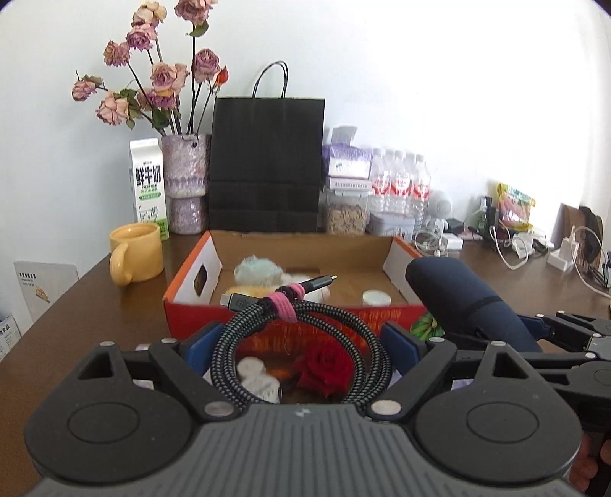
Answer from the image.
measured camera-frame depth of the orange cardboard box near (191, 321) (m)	0.258
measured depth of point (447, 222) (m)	0.775
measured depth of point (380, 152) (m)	0.698
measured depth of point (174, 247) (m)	0.576
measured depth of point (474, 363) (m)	0.079
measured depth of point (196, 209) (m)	0.643
